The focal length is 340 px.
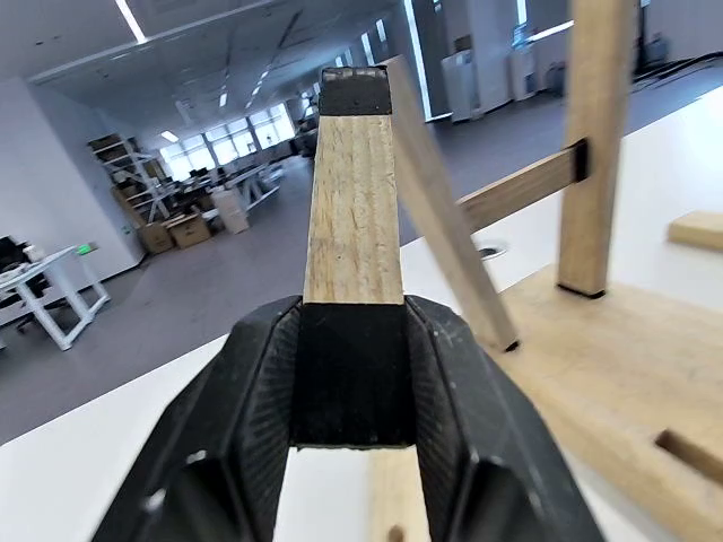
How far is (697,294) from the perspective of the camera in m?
0.28

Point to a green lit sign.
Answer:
(85, 247)

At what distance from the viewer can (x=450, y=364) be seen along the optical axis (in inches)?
2.49

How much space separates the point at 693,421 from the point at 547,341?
9.3 centimetres

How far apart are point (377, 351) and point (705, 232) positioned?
1.330 ft

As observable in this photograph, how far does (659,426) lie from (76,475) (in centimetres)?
49.0

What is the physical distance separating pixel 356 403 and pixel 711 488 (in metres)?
0.19

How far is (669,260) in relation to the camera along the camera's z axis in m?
0.33

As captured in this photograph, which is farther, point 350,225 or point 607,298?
point 607,298

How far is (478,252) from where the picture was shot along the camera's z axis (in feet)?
0.74

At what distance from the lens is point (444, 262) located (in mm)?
242

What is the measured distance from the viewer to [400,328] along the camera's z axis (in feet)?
0.30

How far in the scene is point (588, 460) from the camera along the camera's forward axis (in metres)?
0.20

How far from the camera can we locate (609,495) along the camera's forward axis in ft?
0.61

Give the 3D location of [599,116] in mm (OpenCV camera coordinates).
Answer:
(165, -119, 238)

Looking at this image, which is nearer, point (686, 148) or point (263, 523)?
point (263, 523)

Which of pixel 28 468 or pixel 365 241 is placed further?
pixel 28 468

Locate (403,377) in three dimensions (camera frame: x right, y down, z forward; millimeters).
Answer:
(11, 22, 85)
